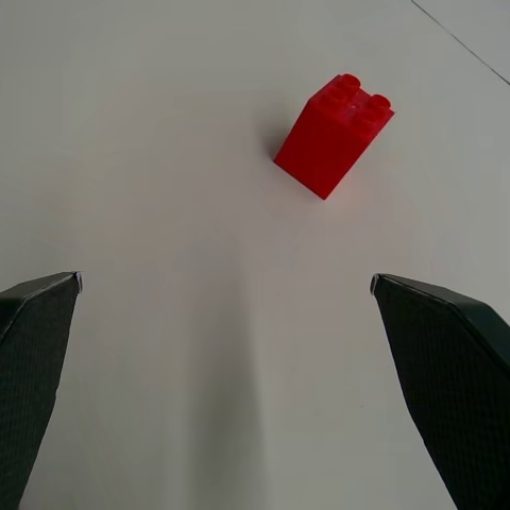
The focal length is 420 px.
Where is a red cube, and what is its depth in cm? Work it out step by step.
Pixel: (333, 134)
Edge pixels: (303, 108), (361, 155)
Size in the image = sqrt((361 - 303)^2 + (155 - 108)^2) = 75 px
Actual size: about 3.2 cm
Depth = focal length * actual size / size in the image = 420 * 3.2 / 75 = 17.9 cm
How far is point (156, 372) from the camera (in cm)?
13.8
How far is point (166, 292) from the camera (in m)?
0.154
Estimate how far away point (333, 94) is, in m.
0.181
